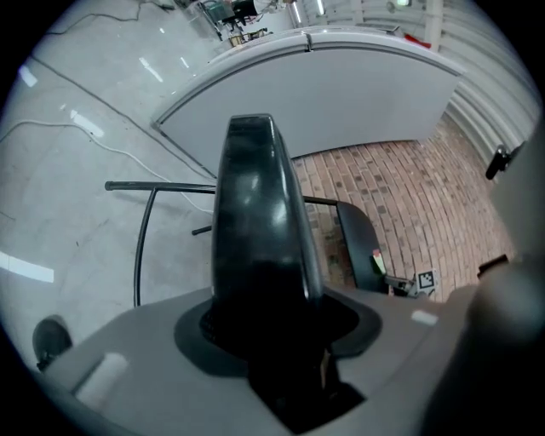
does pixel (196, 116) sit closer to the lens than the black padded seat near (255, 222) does No
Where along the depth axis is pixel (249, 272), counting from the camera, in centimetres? 7.7 cm
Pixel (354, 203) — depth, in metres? 0.581 m
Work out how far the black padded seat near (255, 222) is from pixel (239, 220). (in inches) 0.4 in
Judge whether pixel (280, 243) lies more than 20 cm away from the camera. No
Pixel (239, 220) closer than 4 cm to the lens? No
